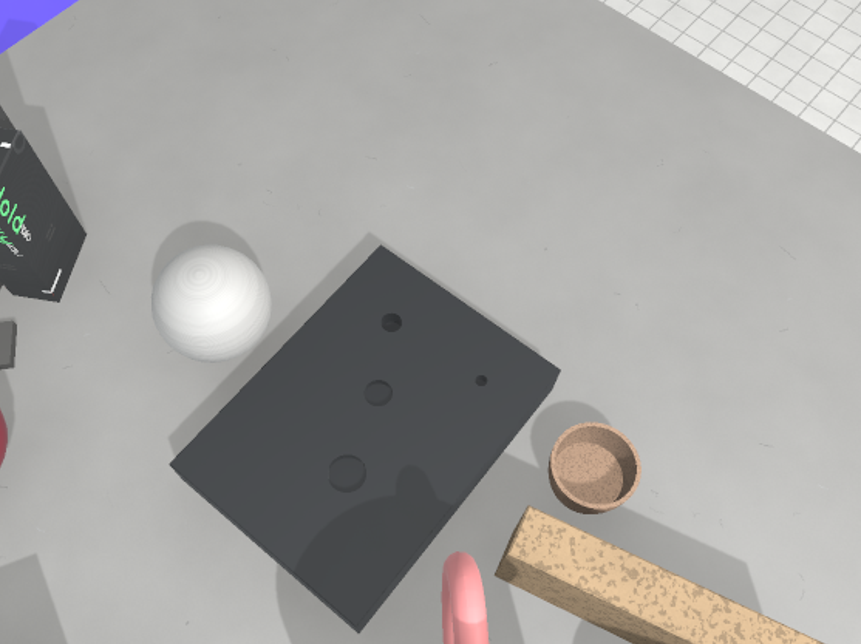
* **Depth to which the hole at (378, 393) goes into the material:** 4 millimeters
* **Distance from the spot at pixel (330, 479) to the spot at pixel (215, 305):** 82 millimeters
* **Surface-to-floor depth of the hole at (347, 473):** 4 millimeters
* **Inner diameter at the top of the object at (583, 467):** 32 millimeters
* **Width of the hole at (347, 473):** 15 millimeters
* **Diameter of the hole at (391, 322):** 9 millimeters
